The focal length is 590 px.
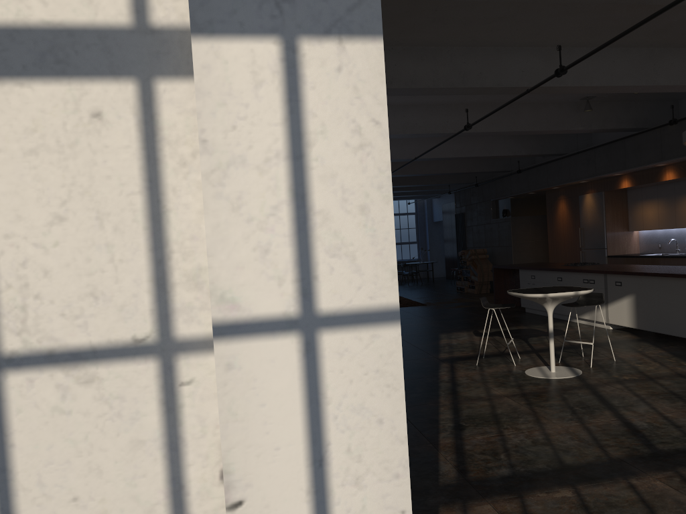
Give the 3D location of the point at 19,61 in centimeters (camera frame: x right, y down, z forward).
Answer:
(-75, -45, 127)

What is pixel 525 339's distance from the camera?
9.04 meters

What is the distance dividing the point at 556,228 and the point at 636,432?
1094 cm

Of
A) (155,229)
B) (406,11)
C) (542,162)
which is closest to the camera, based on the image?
(155,229)

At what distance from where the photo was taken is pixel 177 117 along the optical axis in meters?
1.34

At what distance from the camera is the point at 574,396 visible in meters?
5.70

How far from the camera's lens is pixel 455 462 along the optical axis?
4.20 metres

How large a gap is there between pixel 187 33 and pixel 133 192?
0.38m

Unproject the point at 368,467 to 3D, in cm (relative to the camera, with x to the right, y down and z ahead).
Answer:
(0, 44, 131)

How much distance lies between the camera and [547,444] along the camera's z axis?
4448 millimetres

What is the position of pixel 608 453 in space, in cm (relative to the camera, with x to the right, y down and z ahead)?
(170, 129, 418)

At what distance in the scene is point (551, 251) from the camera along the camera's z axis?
1528cm

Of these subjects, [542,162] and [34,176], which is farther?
[542,162]

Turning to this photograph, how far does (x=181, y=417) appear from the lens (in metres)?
1.36

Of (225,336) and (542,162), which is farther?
(542,162)

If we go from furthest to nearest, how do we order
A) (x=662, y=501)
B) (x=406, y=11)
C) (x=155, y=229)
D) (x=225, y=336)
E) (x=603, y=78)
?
1. (x=603, y=78)
2. (x=406, y=11)
3. (x=662, y=501)
4. (x=155, y=229)
5. (x=225, y=336)

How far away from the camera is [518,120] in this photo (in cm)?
1064

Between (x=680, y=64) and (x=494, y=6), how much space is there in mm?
3426

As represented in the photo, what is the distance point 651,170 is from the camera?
11.3m

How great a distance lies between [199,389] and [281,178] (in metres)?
0.52

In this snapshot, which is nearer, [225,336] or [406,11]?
[225,336]

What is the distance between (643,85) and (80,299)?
8224 millimetres

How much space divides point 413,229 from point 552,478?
23.4 m
